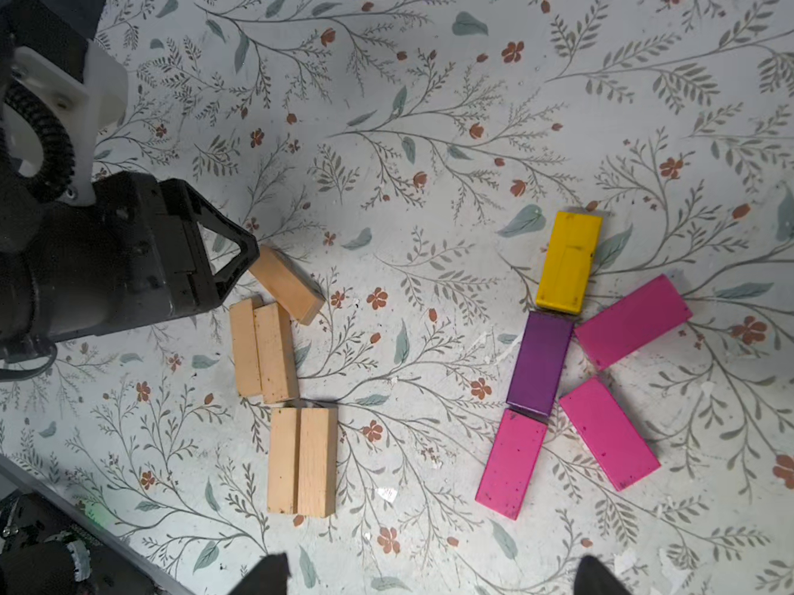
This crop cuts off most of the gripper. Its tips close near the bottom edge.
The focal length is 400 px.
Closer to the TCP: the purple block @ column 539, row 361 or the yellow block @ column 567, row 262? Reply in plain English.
Nearer: the purple block

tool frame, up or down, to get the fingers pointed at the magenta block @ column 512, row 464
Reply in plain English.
The gripper should go down.

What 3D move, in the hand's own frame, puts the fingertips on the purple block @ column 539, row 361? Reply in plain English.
Go 67 millimetres to the right, 34 millimetres down and 168 millimetres forward.

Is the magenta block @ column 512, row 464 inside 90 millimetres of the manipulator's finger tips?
Nope

